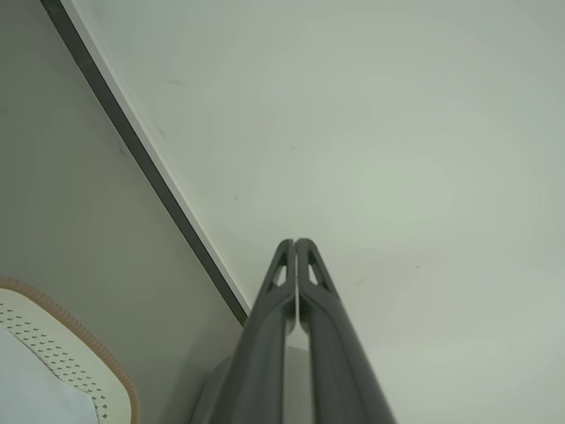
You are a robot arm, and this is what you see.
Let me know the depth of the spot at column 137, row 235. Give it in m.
Approximately 0.662 metres.

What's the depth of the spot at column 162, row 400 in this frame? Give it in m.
Around 0.599 metres.

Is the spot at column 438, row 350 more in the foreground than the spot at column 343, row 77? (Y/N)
N

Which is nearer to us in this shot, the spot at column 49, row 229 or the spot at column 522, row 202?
The spot at column 49, row 229 is closest.

